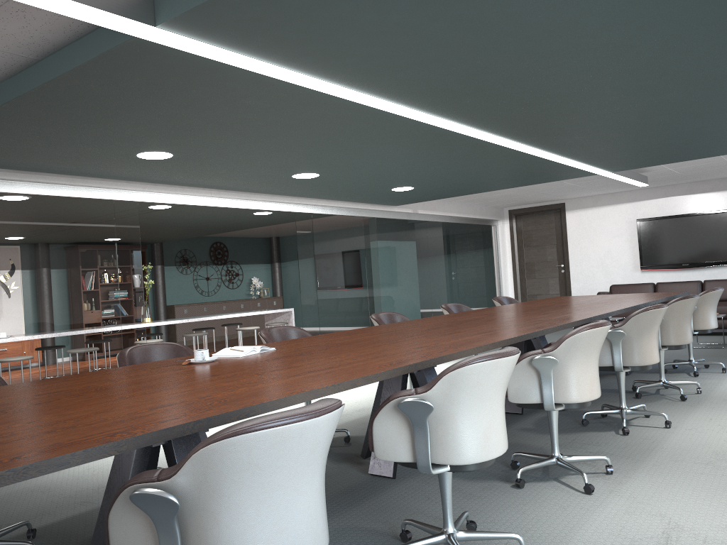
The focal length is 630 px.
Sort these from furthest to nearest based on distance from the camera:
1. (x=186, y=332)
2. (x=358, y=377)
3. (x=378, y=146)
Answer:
(x=186, y=332) → (x=378, y=146) → (x=358, y=377)

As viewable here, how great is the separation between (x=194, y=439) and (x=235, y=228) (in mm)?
8344

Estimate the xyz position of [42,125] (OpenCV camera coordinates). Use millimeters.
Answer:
(-1827, -836, 3589)

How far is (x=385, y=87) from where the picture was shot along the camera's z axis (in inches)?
130

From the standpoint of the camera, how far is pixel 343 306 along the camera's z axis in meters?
7.82

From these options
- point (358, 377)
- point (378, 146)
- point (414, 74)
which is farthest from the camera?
point (378, 146)

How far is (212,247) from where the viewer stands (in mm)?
13574

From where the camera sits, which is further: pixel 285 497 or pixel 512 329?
pixel 512 329

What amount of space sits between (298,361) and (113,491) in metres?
0.85

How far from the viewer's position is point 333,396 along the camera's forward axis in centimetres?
574

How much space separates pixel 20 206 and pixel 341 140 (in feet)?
8.35

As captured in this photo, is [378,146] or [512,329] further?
[378,146]

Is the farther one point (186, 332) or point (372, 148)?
point (186, 332)

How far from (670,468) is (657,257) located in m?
7.43

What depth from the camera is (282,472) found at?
132cm

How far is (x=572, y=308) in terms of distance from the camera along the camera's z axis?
16.1 ft

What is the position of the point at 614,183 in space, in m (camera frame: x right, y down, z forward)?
(3.59, -1.28, 9.02)

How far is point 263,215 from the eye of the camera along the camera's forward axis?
868 cm

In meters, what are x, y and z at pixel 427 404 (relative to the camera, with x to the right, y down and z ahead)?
(0.21, 0.42, 2.03)

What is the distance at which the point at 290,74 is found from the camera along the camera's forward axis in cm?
297

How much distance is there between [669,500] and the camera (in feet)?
8.83

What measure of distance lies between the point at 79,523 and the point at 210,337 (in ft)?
33.4

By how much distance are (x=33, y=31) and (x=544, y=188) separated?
752cm
